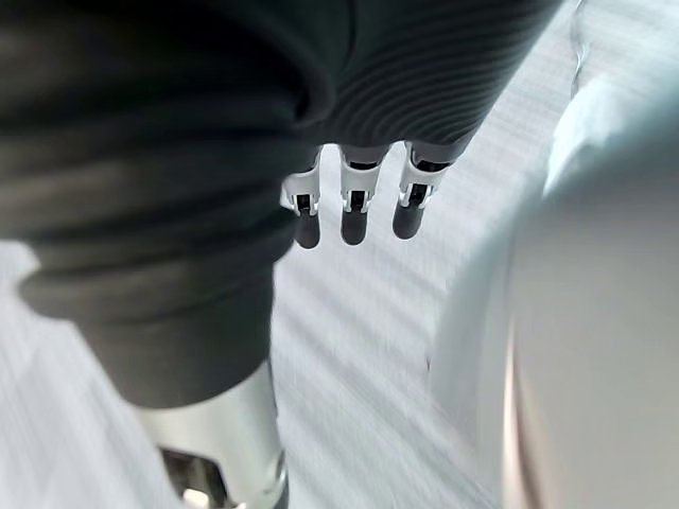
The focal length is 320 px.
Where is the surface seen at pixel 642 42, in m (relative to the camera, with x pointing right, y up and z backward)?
(0.459, 0.332, -0.454)

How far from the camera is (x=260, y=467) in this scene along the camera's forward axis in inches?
2.95

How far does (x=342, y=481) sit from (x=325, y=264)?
14.24 inches

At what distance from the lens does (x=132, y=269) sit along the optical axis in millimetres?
51

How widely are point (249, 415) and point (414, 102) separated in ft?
0.26

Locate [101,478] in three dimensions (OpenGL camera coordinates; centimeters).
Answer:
(-46.5, -42.7, -63.5)

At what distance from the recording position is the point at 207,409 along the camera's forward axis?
66 mm

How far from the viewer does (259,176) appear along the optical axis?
2.11 inches

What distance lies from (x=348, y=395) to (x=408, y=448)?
0.12 m

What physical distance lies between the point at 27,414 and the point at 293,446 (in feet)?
2.27

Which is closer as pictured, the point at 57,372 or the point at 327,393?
the point at 327,393

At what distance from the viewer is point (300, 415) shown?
0.56 meters

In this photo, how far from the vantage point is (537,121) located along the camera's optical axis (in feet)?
1.59

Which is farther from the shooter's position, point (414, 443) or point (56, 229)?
point (414, 443)

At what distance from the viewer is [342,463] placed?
52.0cm

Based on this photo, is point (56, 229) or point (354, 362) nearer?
point (56, 229)

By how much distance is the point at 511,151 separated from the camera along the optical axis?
490 mm

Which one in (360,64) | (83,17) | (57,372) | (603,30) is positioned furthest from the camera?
(57,372)

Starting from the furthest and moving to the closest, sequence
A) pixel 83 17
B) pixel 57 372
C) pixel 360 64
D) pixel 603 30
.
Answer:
pixel 57 372, pixel 603 30, pixel 360 64, pixel 83 17

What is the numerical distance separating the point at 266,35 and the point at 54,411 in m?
0.98

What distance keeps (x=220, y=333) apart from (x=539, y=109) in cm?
60.0

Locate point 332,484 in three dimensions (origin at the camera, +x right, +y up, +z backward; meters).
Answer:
(0.001, -0.354, -0.520)

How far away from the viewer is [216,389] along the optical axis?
65 mm
